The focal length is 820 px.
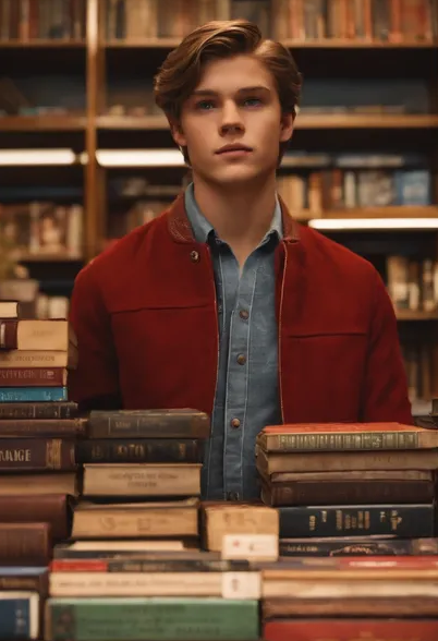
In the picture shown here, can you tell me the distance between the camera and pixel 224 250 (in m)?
1.46

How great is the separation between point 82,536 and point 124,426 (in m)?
0.13

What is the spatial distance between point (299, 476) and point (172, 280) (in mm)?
647

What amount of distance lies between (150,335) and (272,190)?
1.10ft

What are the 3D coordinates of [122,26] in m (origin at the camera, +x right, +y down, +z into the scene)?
(-0.38, -1.15, 3.20)

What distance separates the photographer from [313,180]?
324cm

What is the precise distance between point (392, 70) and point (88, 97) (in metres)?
1.33

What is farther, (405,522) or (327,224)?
(327,224)

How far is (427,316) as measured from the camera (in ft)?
10.3

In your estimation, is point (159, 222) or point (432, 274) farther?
point (432, 274)

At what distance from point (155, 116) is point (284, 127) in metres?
1.76

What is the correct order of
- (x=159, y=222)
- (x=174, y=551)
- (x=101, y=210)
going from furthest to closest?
(x=101, y=210)
(x=159, y=222)
(x=174, y=551)

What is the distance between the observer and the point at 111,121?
3.10m

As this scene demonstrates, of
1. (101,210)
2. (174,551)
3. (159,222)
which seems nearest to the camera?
(174,551)

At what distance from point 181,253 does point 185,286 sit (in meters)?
0.07

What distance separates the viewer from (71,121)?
311 centimetres

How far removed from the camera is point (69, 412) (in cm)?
91

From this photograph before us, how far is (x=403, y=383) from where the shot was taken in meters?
1.51

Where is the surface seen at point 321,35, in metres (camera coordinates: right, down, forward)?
(0.41, -1.13, 3.24)

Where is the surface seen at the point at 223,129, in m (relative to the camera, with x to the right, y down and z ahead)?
(0.01, -0.30, 1.30)

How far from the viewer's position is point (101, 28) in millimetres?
3167

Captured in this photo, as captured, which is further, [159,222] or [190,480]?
[159,222]

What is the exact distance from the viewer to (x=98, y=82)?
3130mm
